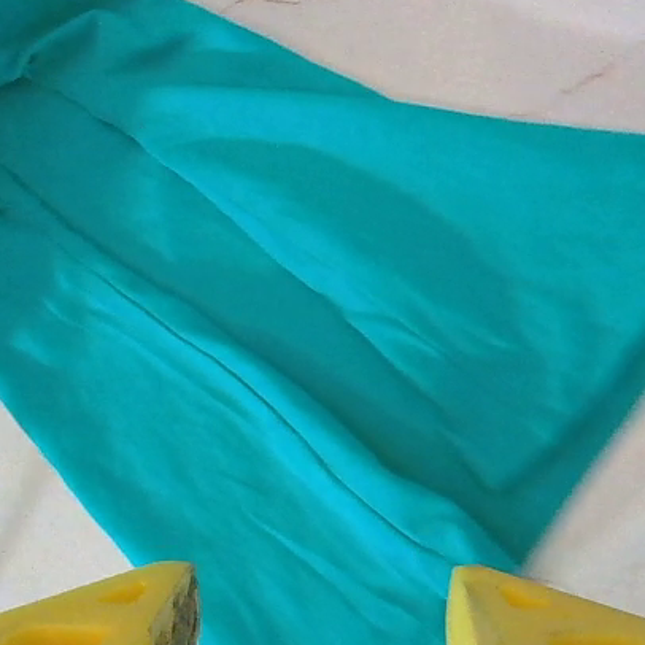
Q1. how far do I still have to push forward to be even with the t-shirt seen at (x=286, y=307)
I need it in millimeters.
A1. 170 mm.

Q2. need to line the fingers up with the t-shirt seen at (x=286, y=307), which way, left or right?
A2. Left.

